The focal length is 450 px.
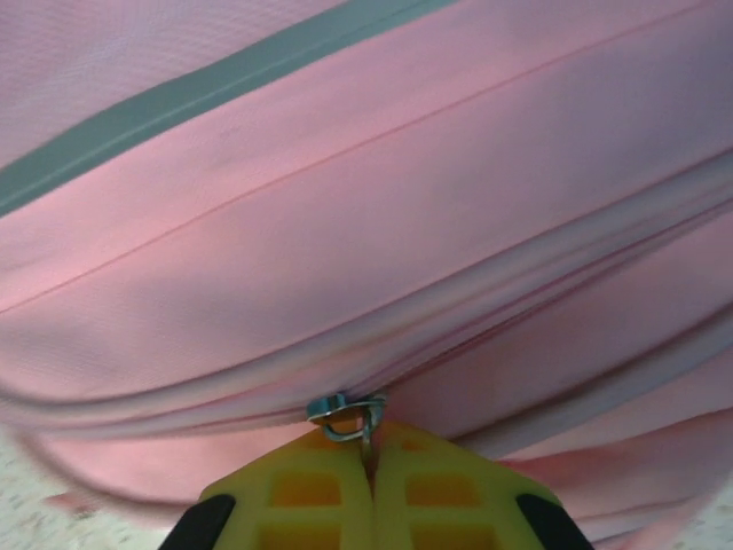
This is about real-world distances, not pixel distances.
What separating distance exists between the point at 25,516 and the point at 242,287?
0.197 m

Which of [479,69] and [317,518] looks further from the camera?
[479,69]

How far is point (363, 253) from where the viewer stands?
0.294 feet

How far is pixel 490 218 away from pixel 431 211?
1.2cm

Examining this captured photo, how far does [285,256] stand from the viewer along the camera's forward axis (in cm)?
9.0

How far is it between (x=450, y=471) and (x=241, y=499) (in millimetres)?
32

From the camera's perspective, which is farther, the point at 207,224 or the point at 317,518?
the point at 207,224

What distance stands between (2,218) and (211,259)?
0.043 metres

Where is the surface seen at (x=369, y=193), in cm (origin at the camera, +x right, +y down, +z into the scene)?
(0.0, -1.7, 8.8)

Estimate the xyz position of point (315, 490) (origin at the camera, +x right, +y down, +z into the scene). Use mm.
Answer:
(-8, 34, 71)

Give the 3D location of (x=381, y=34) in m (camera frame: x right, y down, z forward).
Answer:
(0.003, -0.046, 0.084)

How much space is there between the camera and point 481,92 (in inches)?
3.35

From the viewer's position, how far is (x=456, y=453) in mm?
75

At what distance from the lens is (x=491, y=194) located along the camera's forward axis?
88 millimetres

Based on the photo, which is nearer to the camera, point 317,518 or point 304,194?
point 317,518

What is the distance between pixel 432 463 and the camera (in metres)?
0.072

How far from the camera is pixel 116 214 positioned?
3.57 inches

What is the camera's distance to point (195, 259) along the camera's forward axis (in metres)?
0.091

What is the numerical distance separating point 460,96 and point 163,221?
0.064m

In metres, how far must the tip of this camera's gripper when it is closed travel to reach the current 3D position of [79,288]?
0.071

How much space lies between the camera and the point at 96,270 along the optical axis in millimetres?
94

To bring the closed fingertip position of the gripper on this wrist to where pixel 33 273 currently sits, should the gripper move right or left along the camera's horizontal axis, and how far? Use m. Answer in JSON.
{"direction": "left", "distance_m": 0.071}

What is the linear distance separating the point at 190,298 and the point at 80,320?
0.085ft

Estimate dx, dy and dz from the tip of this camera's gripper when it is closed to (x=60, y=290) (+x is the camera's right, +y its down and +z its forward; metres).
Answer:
(-0.067, -0.032, 0.002)
